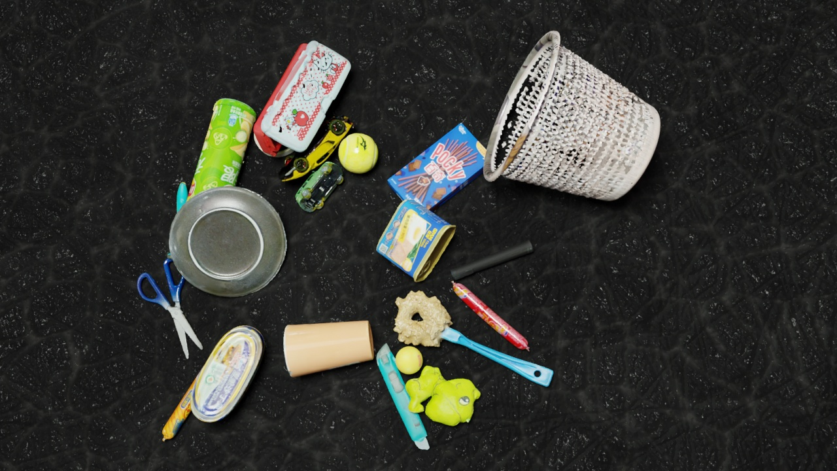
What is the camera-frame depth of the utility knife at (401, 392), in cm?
88.5
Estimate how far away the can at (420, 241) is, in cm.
91.8
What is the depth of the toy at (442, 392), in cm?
86.9
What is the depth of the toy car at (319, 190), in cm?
98.3
